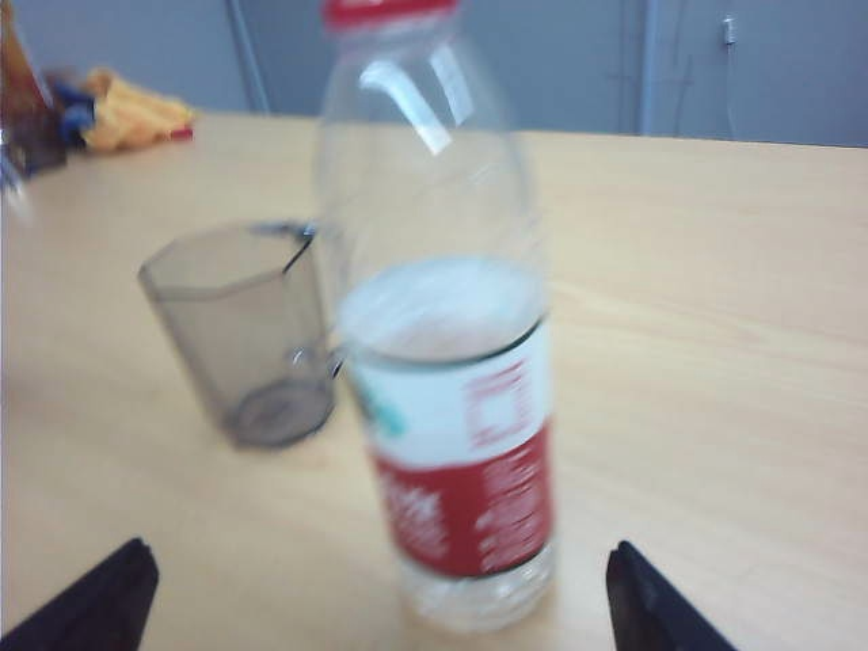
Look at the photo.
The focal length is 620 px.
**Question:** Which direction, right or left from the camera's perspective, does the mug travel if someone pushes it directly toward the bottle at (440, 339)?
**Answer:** Right

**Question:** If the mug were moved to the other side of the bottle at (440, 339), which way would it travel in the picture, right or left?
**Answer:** Right

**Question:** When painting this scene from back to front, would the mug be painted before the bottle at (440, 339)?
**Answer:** Yes

